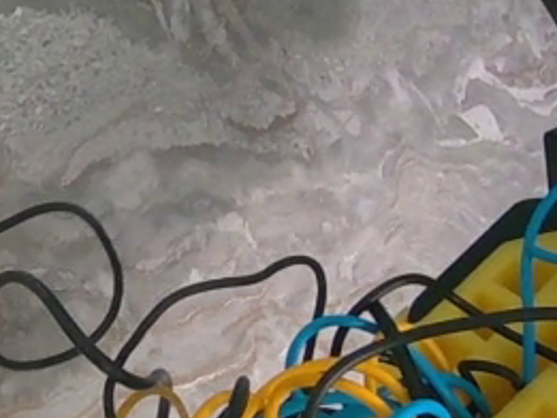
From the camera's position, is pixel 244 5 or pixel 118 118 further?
pixel 244 5

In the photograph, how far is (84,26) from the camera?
271 mm

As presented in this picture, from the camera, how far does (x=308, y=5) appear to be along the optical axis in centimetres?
36.5

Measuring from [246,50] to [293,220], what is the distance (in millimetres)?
69

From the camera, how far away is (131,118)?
0.902ft

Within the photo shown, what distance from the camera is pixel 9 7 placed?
0.822ft

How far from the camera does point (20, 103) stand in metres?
0.244

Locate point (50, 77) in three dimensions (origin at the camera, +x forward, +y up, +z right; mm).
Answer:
(254, 41, -71)

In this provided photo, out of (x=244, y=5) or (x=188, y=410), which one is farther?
(x=244, y=5)

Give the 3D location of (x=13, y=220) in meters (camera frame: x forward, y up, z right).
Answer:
(0.231, -0.003, -0.075)

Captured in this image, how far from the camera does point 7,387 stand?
21.7 centimetres

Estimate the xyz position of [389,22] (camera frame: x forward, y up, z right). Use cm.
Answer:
(40.9, 8.9, 5.1)

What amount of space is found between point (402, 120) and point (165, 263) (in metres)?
0.164

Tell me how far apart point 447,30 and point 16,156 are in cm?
27.4

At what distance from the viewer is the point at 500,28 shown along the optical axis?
49.1 centimetres

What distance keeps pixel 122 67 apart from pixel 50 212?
0.063 metres

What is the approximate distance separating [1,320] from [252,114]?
0.446 feet

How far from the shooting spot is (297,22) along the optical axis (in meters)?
0.356

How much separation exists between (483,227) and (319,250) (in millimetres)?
122

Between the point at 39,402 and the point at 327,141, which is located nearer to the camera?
the point at 39,402

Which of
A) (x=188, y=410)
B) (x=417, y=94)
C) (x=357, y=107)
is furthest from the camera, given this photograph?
(x=417, y=94)

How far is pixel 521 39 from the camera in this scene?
50.5 centimetres

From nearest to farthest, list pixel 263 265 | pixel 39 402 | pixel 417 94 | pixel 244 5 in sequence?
pixel 39 402, pixel 263 265, pixel 244 5, pixel 417 94
